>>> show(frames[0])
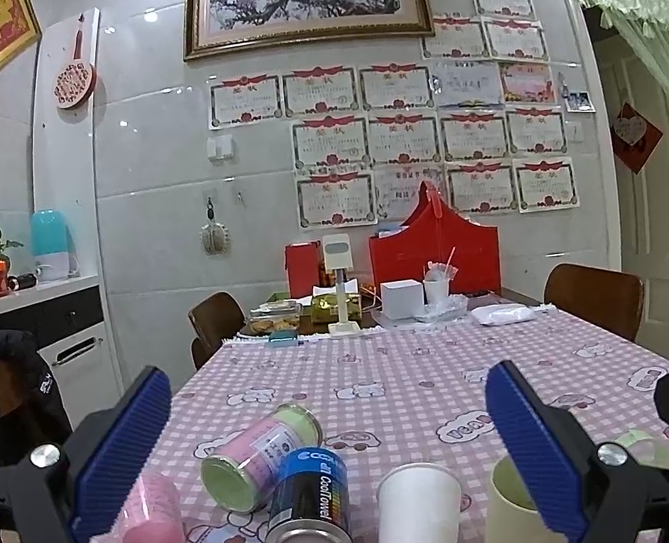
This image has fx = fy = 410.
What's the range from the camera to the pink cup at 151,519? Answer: 268 mm.
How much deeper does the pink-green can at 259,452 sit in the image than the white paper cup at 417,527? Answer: 116 mm.
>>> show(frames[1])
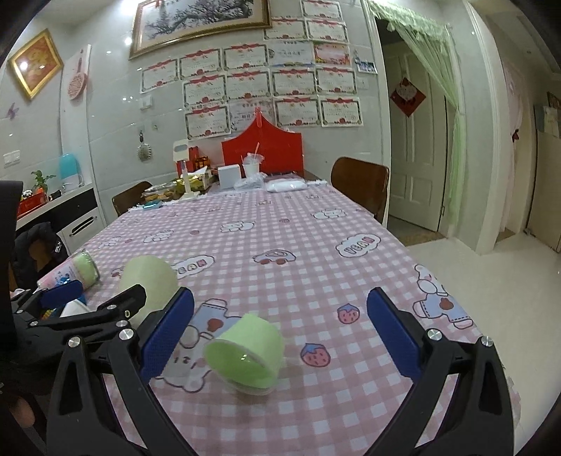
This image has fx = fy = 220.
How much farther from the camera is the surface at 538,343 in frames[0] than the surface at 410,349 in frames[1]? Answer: 673 mm.
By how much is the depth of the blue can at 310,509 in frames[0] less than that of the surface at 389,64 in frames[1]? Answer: 1284 mm.
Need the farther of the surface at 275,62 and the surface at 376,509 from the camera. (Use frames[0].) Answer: The surface at 275,62.
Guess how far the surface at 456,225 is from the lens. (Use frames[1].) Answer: 1612 mm.
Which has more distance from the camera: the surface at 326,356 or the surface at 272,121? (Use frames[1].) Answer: The surface at 272,121.
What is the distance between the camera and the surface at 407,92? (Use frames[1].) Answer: 1558 mm.
